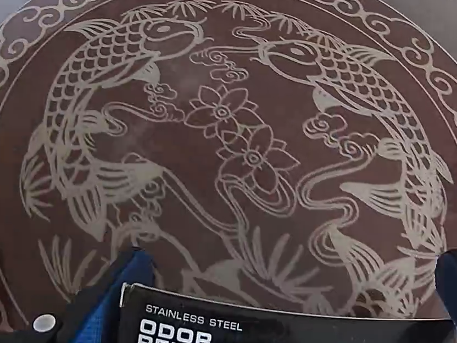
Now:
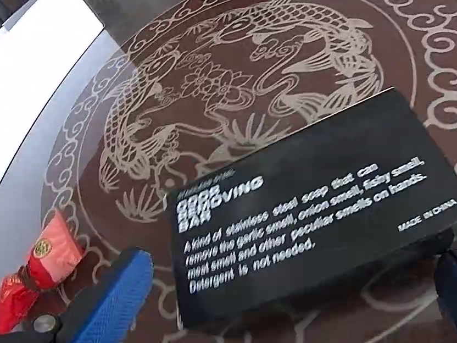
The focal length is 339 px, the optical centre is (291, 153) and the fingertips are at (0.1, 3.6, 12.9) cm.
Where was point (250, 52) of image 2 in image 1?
[306, 117]
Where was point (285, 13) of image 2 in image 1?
[364, 82]
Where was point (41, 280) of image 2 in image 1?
out of view
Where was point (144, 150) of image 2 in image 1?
[103, 182]
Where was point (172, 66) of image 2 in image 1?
[186, 50]
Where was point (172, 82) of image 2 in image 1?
[178, 82]
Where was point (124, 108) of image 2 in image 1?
[93, 70]
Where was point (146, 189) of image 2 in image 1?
[92, 259]
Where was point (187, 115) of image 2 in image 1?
[185, 164]
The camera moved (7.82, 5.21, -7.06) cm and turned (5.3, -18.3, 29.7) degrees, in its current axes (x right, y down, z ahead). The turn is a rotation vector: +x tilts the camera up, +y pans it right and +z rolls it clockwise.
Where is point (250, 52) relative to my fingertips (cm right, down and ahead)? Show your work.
In image 1: (306, 117)
Lens distortion: small
Without the rotation = (306, 117) rotated by (-5.3, 18.3, -29.7) degrees = (401, 115)
Disparity in x = 401 - 250 = 151 px
Pixels from centre = 401 - 291 = 110 px
Depth = (focal length × move right - pixels from centre × move ahead) / disparity = (339 × 7.82 - 110 × (-7.06)) / 151 = (2650.98 - (-776.6)) / 151 = 3427.58 / 151 = 22.7 cm
Right of the camera ≈ -2.9 cm
Down from the camera ≈ -7.0 cm
From the fingertips = (right, down, depth) - fingertips = (-2.9, -7.0, 22.7) - (0.1, 3.6, 12.9) = (-3.0, -10.6, 9.8) cm
Between the fingers? no
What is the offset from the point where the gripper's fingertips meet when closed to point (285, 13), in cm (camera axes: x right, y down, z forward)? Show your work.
In image 1: (364, 82)
Lens distortion: small
Without the rotation = (364, 82) rotated by (-5.3, 18.3, -29.7) degrees = (438, 49)
Disparity in x = 438 - 285 = 153 px
Pixels from centre = 438 - 291 = 147 px
Depth = (focal length × move right - pixels from centre × move ahead) / disparity = (339 × 7.82 - 147 × (-7.06)) / 153 = (2650.98 - (-1037.82)) / 153 = 3688.8 / 153 = 24.1 cm
Right of the camera ≈ -0.4 cm
Down from the camera ≈ -10.6 cm
From the fingertips = (right, down, depth) - fingertips = (-0.4, -10.6, 24.1) - (0.1, 3.6, 12.9) = (-0.5, -14.2, 11.2) cm
Between the fingers? no
